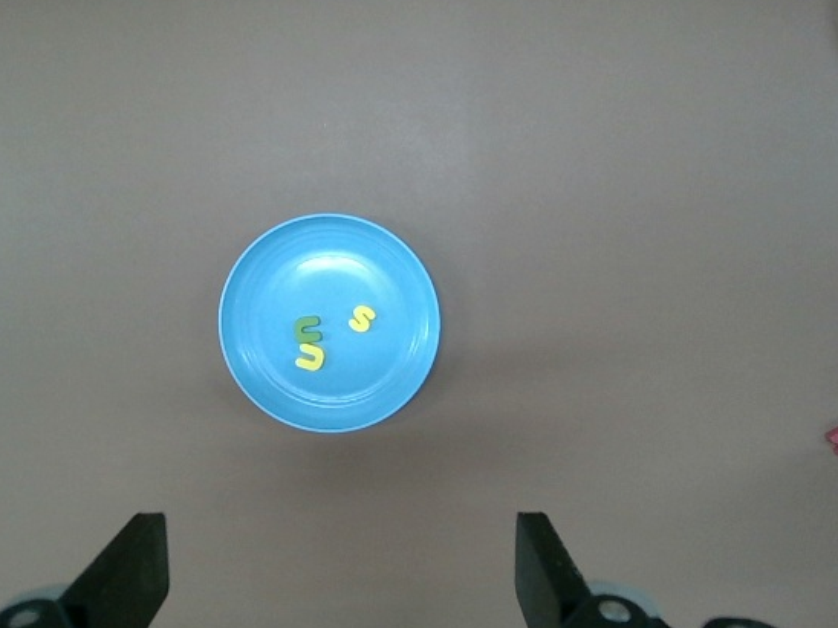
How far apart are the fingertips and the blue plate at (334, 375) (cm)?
38.9
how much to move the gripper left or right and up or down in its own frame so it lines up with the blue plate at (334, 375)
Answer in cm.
3.4 to the left, then 4.0 down
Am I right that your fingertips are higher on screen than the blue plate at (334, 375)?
no
